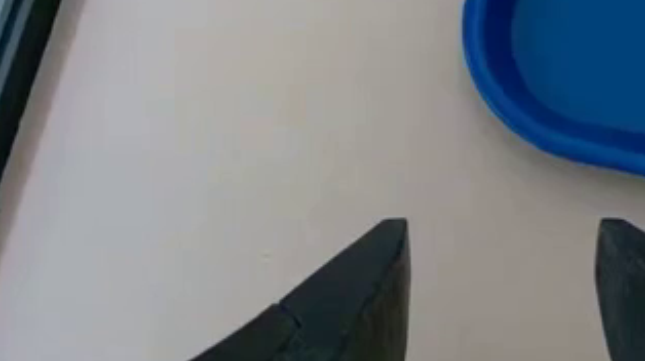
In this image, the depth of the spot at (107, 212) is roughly 395 mm.
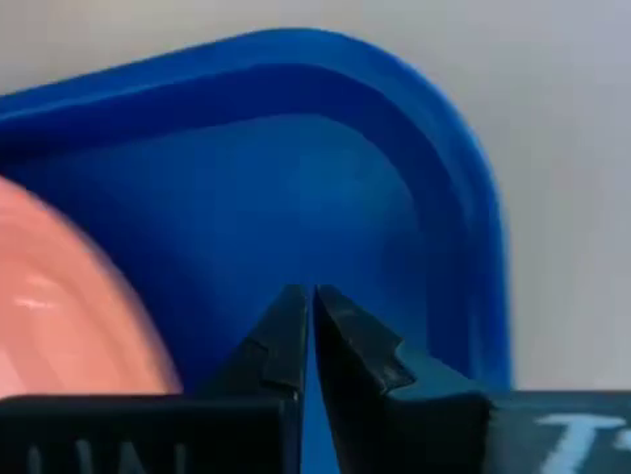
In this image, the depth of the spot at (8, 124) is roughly 159 mm.
